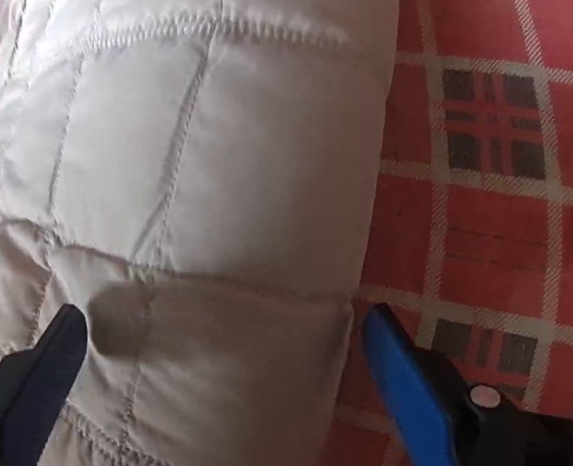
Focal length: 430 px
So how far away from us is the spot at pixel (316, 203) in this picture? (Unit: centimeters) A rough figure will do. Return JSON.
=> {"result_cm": 13}
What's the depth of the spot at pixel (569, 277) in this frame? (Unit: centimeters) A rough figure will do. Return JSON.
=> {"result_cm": 15}
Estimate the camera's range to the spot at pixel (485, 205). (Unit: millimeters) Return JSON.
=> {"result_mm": 169}
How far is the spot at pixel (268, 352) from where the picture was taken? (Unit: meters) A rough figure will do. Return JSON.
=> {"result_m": 0.13}
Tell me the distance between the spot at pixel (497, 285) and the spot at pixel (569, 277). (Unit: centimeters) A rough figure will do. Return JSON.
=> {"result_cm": 3}
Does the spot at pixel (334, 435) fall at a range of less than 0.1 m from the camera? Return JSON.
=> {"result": false}
